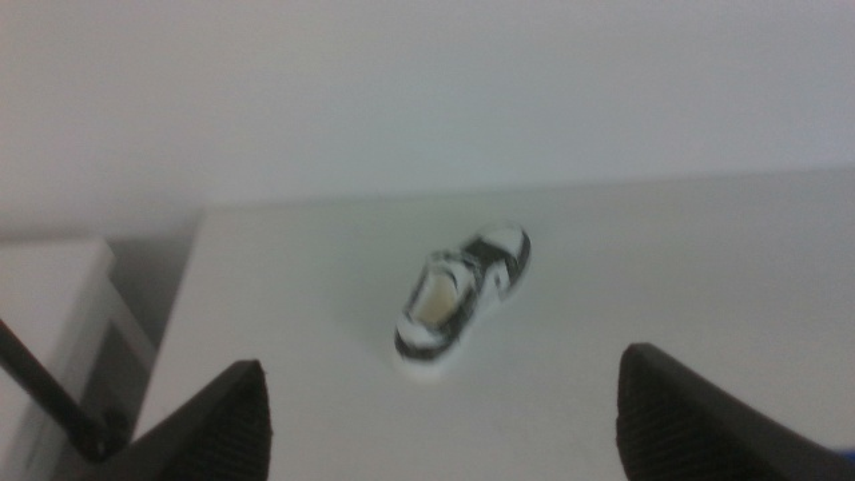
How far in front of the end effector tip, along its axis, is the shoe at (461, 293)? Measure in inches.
11.3
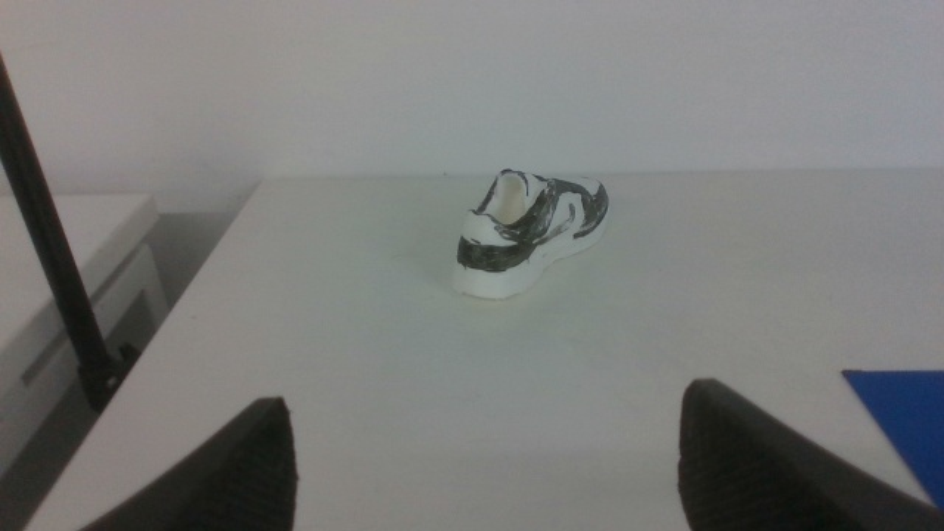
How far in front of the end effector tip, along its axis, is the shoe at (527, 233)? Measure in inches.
12.4
